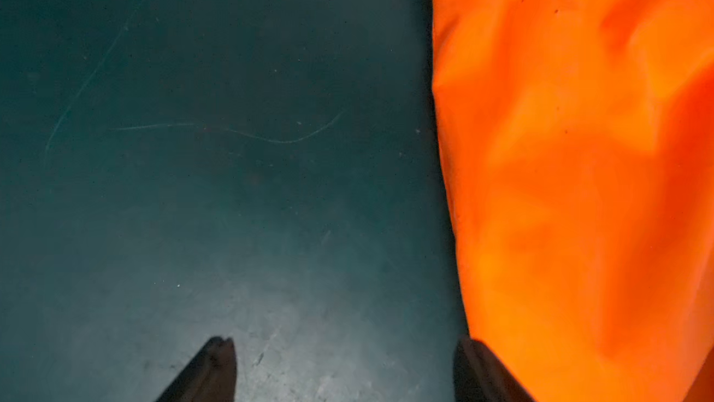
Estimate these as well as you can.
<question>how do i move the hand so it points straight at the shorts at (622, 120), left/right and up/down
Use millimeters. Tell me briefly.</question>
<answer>It needs 136 mm right and 21 mm up.</answer>
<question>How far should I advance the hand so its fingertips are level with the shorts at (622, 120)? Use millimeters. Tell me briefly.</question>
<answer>Roughly 107 mm ahead of the tips.</answer>
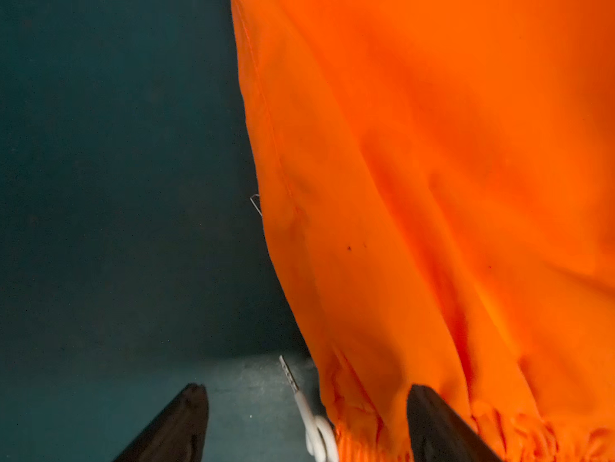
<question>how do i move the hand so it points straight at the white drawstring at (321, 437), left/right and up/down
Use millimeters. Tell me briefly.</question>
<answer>It needs 6 mm right and 52 mm down.</answer>
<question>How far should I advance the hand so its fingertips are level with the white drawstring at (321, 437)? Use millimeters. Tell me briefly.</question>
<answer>Roughly 20 mm ahead of the tips.</answer>
